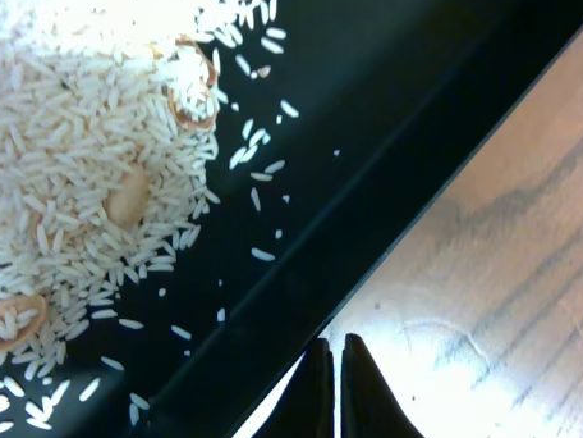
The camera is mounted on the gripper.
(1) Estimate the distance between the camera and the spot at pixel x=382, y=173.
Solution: 12.8 cm
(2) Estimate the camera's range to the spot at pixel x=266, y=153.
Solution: 12.5 cm
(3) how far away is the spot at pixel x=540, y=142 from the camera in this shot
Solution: 14.2 cm
